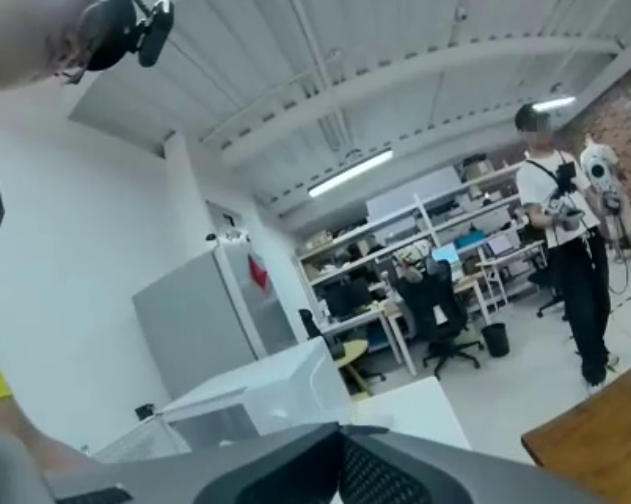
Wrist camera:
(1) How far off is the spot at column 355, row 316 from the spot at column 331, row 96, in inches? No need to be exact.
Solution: It's about 97in.
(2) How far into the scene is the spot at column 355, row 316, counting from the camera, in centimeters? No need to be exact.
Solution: Maybe 299cm.
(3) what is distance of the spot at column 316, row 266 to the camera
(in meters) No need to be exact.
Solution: Maybe 3.81m.
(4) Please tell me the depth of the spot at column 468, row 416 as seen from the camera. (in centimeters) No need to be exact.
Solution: Depth: 112cm.
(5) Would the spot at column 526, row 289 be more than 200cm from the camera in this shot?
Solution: Yep
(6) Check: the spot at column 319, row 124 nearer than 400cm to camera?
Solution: Yep
